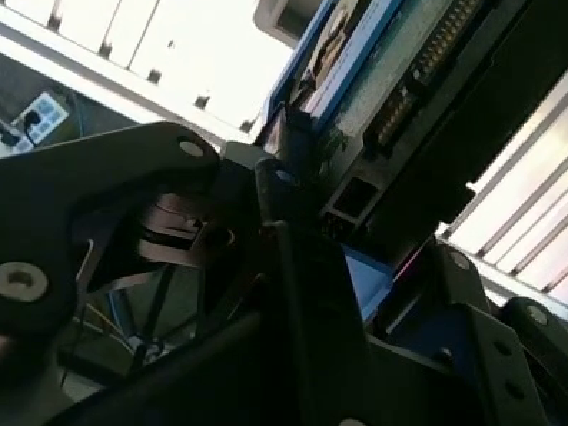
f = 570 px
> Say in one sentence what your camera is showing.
Dark gripper linkages fill the foreground, reaching toward a piece of electronic hardware with a connector, a green circuit board and blue parts.
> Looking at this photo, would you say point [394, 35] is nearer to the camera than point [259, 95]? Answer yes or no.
yes
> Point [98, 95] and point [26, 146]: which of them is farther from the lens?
point [26, 146]
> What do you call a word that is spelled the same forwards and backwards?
It is called a palindrome.
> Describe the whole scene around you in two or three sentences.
Black jointed gripper parts with round metal fasteners take up much of the view, close to some hardware with blue edges and rows of metallic pins. Behind them are bright, overexposed white areas crossed by slats or slots. On the left, a white power strip with something dark plugged in and some loose cables can be seen against a dark background.
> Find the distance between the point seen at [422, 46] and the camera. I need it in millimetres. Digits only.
106
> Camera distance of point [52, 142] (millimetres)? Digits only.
1407
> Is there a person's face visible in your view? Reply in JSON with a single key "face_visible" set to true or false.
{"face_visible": false}
